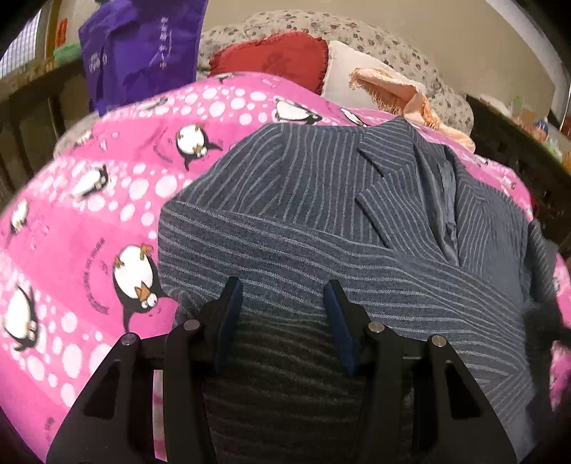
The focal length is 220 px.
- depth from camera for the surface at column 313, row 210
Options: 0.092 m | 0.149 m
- 0.149 m
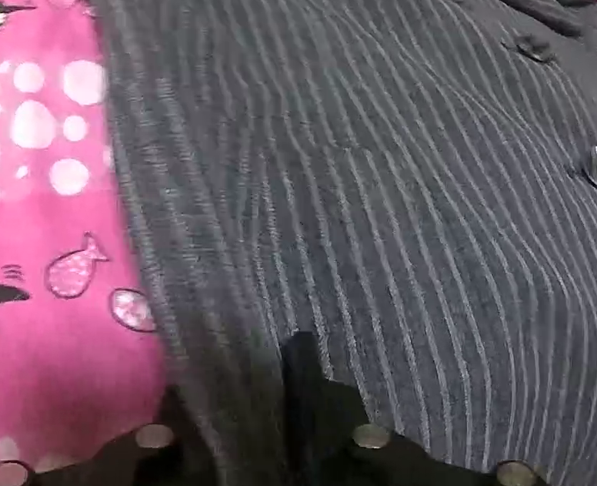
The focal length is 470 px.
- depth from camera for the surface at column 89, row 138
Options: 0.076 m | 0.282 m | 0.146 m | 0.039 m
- 0.146 m
